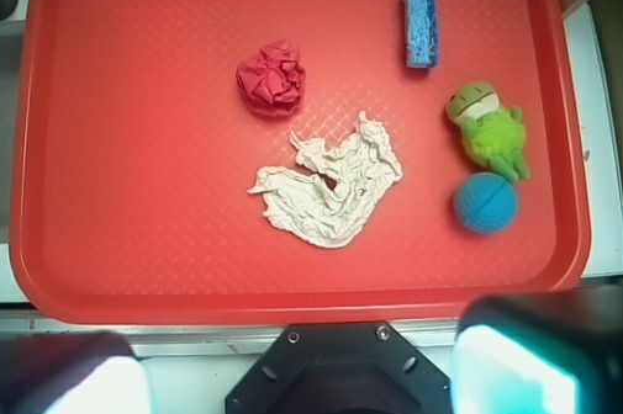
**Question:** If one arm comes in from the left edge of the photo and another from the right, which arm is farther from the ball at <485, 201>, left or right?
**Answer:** left

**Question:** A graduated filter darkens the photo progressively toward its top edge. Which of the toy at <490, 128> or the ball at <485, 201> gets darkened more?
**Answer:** the toy

